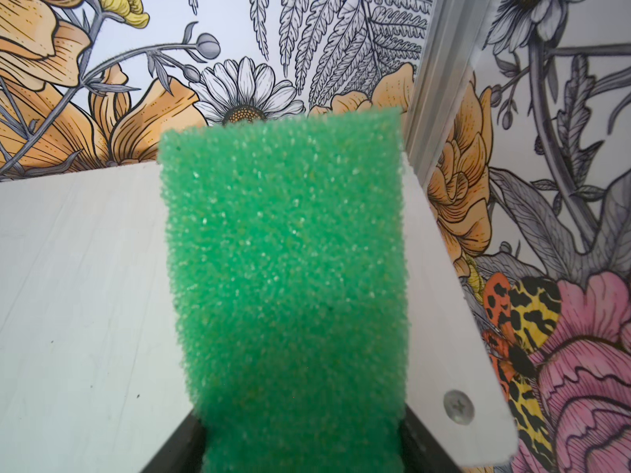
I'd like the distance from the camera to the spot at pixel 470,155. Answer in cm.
Maybe 28.6 cm.
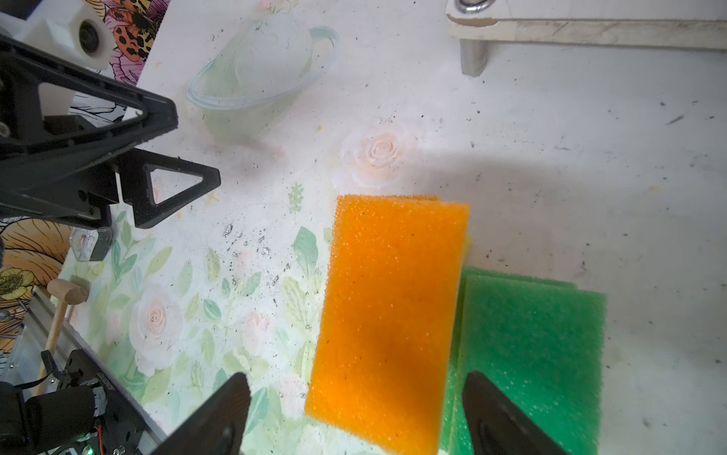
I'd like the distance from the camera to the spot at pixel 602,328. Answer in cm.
Maybe 13.3 cm.
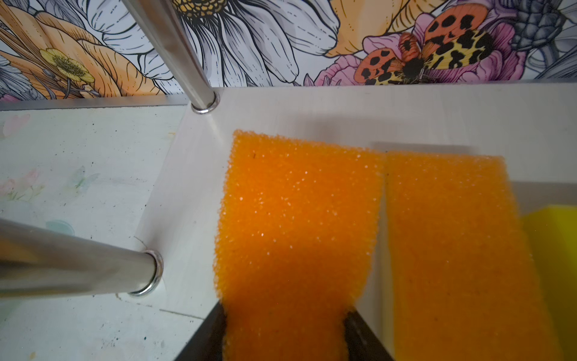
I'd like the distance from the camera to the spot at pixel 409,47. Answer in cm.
Maybe 25.2 cm.
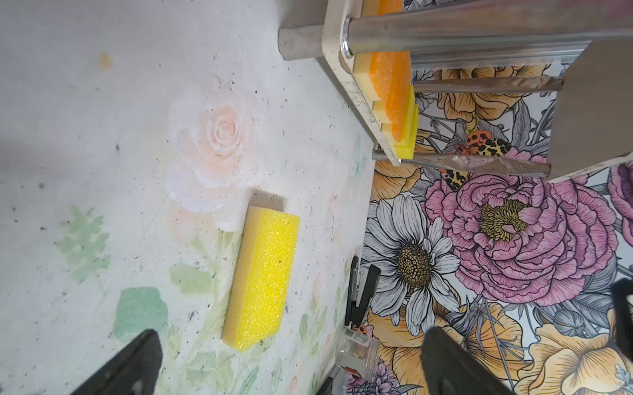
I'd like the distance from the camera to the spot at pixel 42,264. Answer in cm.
Maybe 10.8 cm.
